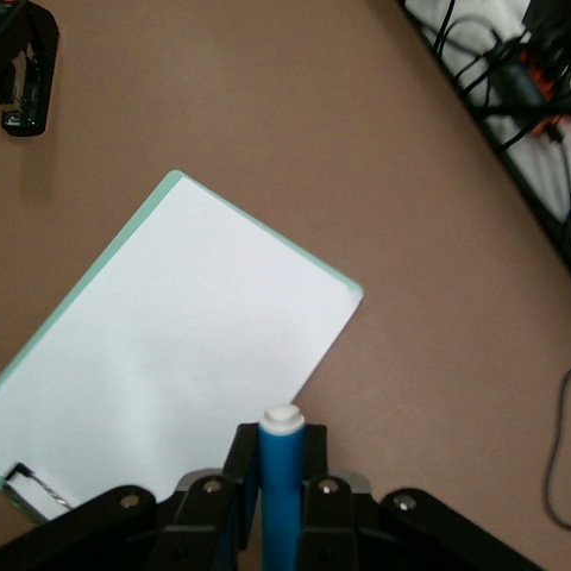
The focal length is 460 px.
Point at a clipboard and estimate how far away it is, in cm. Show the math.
Location: (201, 320)
Edges: (37, 517), (275, 232)
Size in the image = sqrt((275 - 37)^2 + (517 - 232)^2) = 371 px
Actual size: about 30.4 cm
Depth = focal length * actual size / size in the image = 460 * 30.4 / 371 = 37.7 cm
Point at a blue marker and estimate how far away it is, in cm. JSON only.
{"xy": [281, 425], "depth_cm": 14.0}
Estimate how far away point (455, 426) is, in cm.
37.9
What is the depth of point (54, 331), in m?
0.405
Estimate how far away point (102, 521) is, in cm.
10.2
